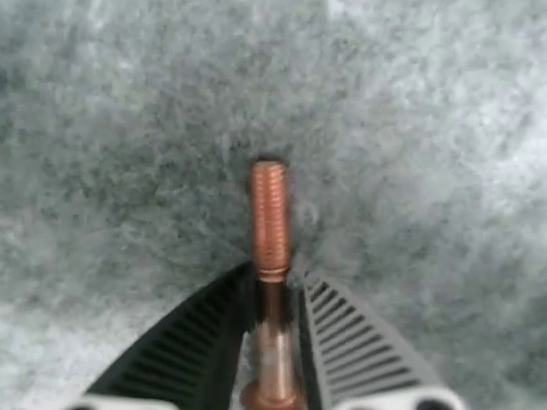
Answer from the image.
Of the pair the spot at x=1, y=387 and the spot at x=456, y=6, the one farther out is the spot at x=1, y=387.
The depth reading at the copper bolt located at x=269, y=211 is 4.2 inches.
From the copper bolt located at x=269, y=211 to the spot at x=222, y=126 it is 0.9 inches.
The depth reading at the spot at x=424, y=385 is 3.1 inches.
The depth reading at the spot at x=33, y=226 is 4.2 inches.
